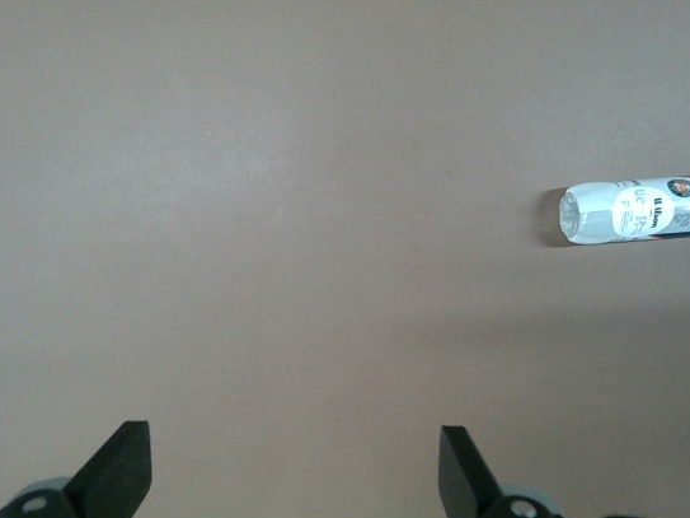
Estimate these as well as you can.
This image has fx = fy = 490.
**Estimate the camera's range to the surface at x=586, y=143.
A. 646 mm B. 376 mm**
A

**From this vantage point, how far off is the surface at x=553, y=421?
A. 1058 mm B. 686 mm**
B

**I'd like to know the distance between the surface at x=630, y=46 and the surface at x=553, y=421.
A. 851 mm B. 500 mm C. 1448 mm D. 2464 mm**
B

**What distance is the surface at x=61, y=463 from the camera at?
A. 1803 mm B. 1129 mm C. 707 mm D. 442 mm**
C

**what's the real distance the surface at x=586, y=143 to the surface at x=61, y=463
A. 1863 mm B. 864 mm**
B

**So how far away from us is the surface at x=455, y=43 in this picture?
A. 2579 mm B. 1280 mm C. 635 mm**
C

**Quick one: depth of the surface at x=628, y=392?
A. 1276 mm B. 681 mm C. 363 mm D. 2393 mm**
B

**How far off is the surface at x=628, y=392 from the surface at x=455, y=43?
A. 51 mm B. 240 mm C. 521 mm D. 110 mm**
C

